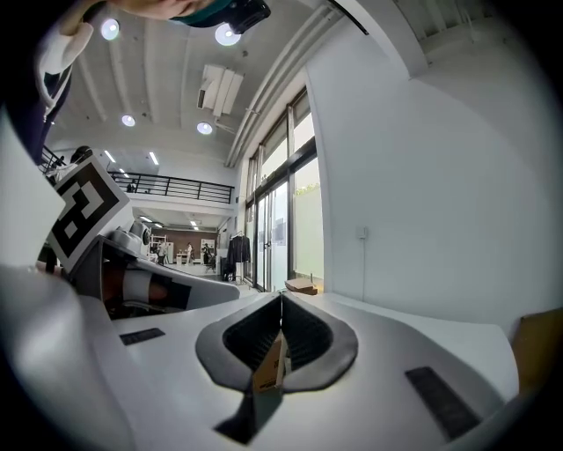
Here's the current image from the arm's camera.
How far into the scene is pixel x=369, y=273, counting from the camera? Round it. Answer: 83 cm
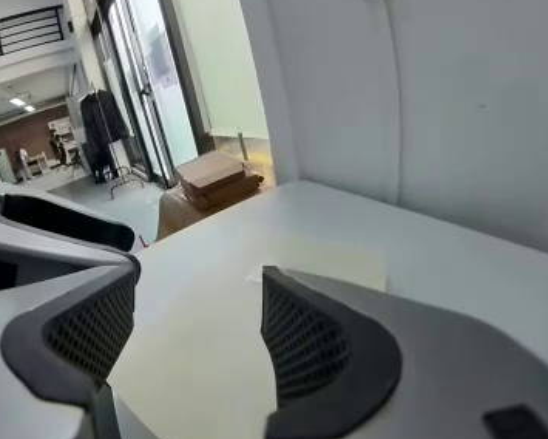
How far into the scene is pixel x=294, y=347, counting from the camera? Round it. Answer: 9 cm
